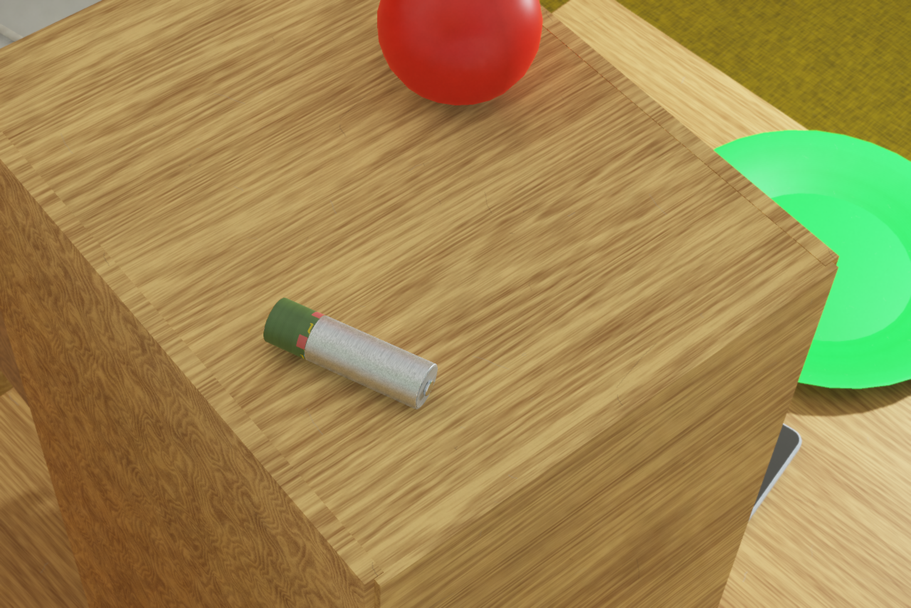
How far is the point at [792, 113] from me, looking through this camera? Roughly is fine. 232 cm
I'd like the distance from the camera to the point at [23, 260]. Roughly is fine. 74 cm
dist the point at [437, 164] to the battery at pixel [350, 352]? Roughly is fine. 12 cm
I'd like the distance from the camera to the battery at pixel [350, 352]. Roughly is fine. 61 cm
Could you figure out which of the point at [512, 8] and the point at [103, 586] is farther away? the point at [103, 586]
Next, the distance between the point at [103, 586] and the point at [792, 113]. Roughly is fine. 154 cm
Can you see whether the point at [437, 164] or the point at [747, 174] is farther from the camera? the point at [747, 174]
